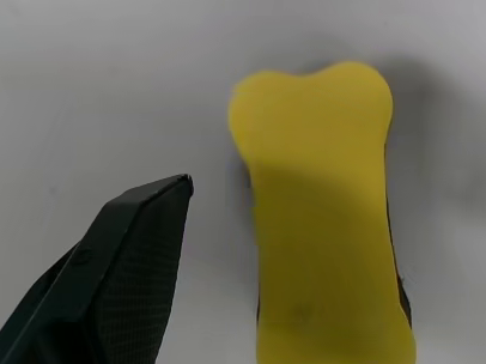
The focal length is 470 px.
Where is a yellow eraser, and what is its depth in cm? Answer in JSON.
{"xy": [322, 223], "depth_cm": 10.5}
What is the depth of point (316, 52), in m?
0.12
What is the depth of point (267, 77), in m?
0.11
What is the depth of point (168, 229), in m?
0.09
